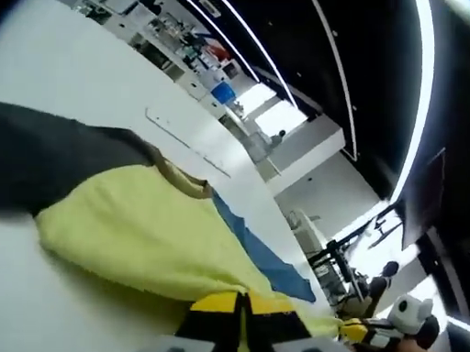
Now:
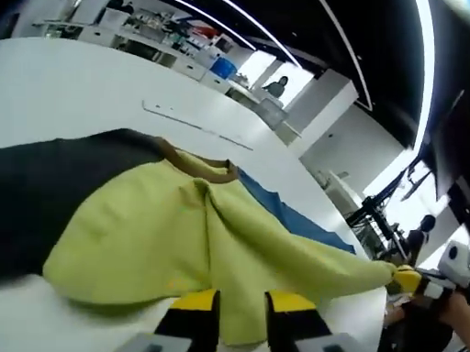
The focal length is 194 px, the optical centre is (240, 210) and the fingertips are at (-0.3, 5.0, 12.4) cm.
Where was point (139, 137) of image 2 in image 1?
[139, 141]
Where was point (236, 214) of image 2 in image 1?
[203, 227]
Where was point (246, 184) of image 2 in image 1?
[217, 204]
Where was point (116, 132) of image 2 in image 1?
[122, 131]
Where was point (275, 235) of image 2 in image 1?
[234, 254]
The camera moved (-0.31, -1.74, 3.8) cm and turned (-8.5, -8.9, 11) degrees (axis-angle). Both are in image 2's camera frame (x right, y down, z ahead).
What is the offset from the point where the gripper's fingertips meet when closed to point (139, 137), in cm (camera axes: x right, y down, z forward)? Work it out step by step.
Match in image 1: (139, 141)
Lens distortion: too large to triangulate
Estimated depth ≈ 19.7 cm
Right of the camera ≈ -12.2 cm
Down from the camera ≈ -8.8 cm
Offset = (right, down, depth) − fingertips = (-12.2, -8.8, 19.7) − (-0.3, 5.0, 12.4) = (-11.9, -13.8, 7.3) cm
Would closing now pinch that exact spot? no
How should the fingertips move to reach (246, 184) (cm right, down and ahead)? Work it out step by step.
Match in image 1: (217, 204)
Lens distortion: small
Without the rotation = (217, 204) rotated by (8.5, 8.9, -11) degrees = (243, 177)
Parallax in y = 177 − 184 = -7 px, too small to triangulate
Estimated depth ≈ 31.0 cm
Right of the camera = (x − centre x) × depth / focal length = (246 − 240) × 31.0 / 194 = 1.0 cm
Down from the camera = (y − centre y) × depth / focal length = (184 − 210) × 31.0 / 194 = -4.2 cm
Offset = (right, down, depth) − fingertips = (1.0, -4.2, 31.0) − (-0.3, 5.0, 12.4) = (1.3, -9.2, 18.6) cm
Would closing now pinch that exact spot? no
